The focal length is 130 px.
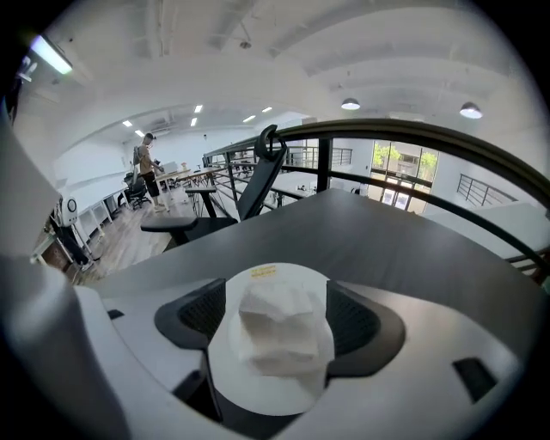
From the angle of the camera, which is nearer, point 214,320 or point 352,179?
point 214,320

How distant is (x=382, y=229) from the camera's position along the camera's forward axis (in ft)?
0.802

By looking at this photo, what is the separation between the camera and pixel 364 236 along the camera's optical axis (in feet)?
0.758

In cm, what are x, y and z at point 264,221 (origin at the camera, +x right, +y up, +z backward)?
(-2.5, -0.3, -30.9)

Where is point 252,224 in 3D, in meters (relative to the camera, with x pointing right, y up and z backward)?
(-0.053, -0.011, -0.300)

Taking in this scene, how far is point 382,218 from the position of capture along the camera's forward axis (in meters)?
0.284

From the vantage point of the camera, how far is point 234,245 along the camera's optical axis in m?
0.239

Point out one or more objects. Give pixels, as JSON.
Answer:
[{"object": "crumpled white tissue", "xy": [278, 326]}]

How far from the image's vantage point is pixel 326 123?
474 millimetres

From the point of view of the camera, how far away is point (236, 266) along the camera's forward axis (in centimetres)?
19.4

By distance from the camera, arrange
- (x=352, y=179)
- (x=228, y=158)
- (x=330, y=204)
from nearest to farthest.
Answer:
(x=330, y=204), (x=352, y=179), (x=228, y=158)

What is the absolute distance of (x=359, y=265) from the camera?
17.4 centimetres

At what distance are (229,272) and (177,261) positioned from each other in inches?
4.37

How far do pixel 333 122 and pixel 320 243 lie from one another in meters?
0.534

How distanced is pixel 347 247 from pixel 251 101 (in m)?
4.336

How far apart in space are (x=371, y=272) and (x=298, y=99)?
521.4 centimetres

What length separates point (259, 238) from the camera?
0.832 feet

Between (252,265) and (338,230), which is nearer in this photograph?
(252,265)
